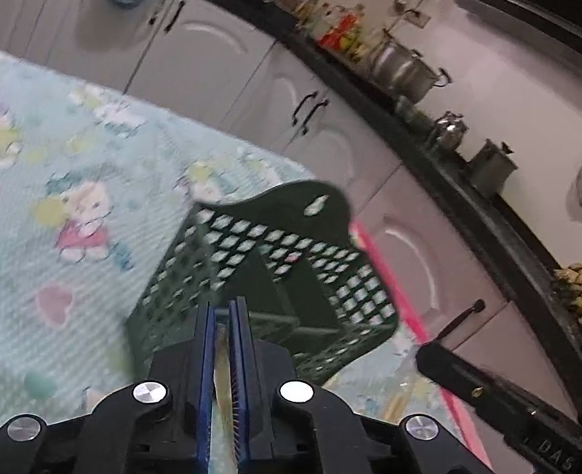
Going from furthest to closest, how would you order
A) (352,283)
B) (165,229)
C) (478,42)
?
(478,42) → (165,229) → (352,283)

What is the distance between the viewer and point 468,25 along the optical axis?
1370mm

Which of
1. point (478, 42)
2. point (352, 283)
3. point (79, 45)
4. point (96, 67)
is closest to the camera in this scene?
point (352, 283)

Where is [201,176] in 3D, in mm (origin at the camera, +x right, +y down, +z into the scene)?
(-113, -78, 501)

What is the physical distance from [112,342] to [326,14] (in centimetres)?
181.7

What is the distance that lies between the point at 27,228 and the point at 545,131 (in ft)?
4.486

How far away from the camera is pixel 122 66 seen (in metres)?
1.218

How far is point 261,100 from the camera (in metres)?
1.355

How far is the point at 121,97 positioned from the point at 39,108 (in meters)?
0.164

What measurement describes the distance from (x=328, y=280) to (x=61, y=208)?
0.244m

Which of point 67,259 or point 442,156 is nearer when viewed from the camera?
point 67,259

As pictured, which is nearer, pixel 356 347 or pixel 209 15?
pixel 356 347

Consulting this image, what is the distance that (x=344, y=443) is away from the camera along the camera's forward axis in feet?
0.219

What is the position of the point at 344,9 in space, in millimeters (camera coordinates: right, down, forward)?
(278, -1000, 1584)

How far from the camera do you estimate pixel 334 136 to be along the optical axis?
103.4 cm

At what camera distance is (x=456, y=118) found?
110.1 cm

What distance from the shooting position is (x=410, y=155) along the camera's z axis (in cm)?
81.0

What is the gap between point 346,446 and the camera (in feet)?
0.216

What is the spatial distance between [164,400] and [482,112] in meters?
1.481

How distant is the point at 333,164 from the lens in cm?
101.9

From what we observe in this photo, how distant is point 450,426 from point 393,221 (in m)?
0.467

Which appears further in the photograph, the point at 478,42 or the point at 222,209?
the point at 478,42

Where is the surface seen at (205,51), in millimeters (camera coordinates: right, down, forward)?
(-282, -655, 1290)
